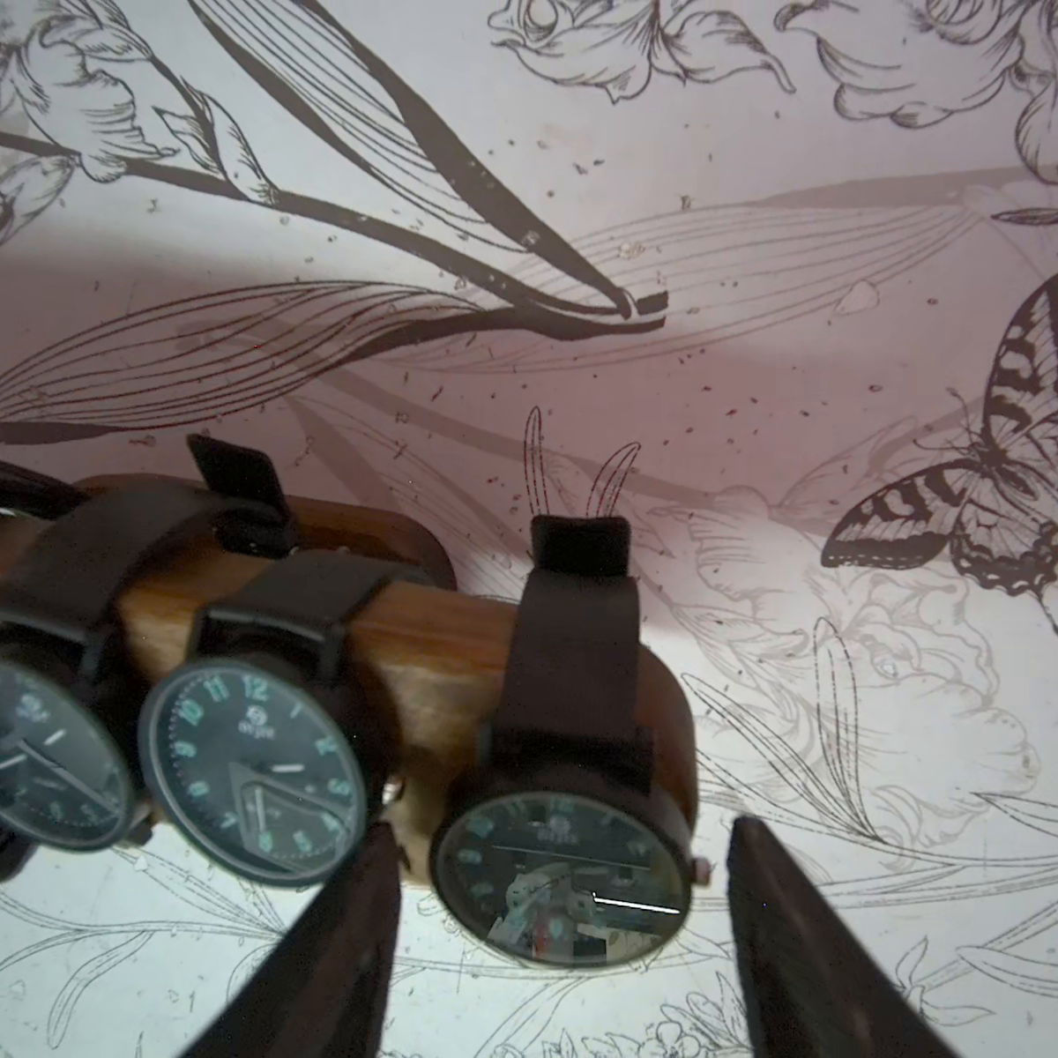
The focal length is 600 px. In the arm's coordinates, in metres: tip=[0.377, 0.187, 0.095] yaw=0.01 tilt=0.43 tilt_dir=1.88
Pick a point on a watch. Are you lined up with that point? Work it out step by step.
Watch: at (560, 881)
Spot straight below the gripper: (567, 858)
Offset right in the image ≈ -0.001 m
Offset up in the image ≈ -0.001 m
Image right, in the arm's axes = (cos(yaw), sin(yaw)) = (cos(0.01), sin(0.01)) = (1.000, 0.010)
Image up, in the arm's axes = (-sin(yaw), cos(yaw)) = (-0.010, 1.000)
Move = offset right × image right + offset up × image up = -0.001 × (1.000, 0.010) + (-0.001) × (-0.010, 1.000) = (-0.001, -0.001) m
Target = tip + move = (0.377, 0.187) + (-0.001, -0.001) = (0.376, 0.186) m
Distance to move = √((-0.001)² + (-0.001)²) = 0.001 m
Lined up (within 0.02 m)? 0.001 < 0.02, so yes
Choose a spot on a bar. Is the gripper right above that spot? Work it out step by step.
Bar: at (426, 640)
Spot straight below the gripper: (567, 858)
Offset right in the image ≈ -0.023 m
Offset up in the image ≈ 0.032 m
Image right, in the arm's axes = (cos(yaw), sin(yaw)) = (cos(0.01), sin(0.01)) = (1.000, 0.010)
Image up, in the arm's axes = (-sin(yaw), cos(yaw)) = (-0.010, 1.000)
Move = offset right × image right + offset up × image up = -0.023 × (1.000, 0.010) + 0.032 × (-0.010, 1.000) = (-0.023, 0.032) m
Target = tip + move = (0.377, 0.187) + (-0.023, 0.032) = (0.354, 0.219) m
Distance to move = √((-0.023)² + 0.032²) = 0.039 m
Lined up (within 0.02 m)? 0.039 ≥ 0.02, so no
